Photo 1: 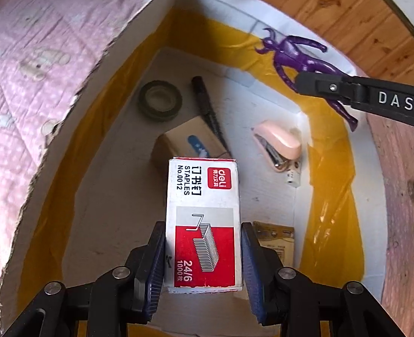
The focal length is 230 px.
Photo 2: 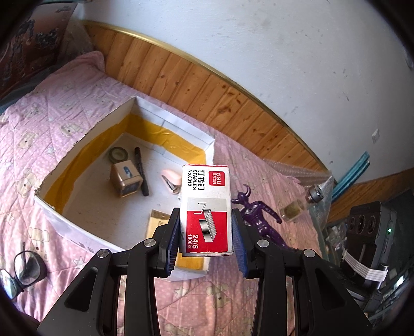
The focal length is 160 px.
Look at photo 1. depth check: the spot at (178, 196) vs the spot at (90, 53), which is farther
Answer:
The spot at (90, 53)
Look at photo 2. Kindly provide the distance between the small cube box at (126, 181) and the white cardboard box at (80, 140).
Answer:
~0.116 meters
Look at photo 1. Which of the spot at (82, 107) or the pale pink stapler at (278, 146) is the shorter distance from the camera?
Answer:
The spot at (82, 107)
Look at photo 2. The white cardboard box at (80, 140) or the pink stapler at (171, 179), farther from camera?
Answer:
The pink stapler
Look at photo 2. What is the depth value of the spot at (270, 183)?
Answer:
~0.693 meters
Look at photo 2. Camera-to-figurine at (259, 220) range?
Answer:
~0.160 meters
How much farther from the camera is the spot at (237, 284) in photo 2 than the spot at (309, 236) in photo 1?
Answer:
0.065 meters
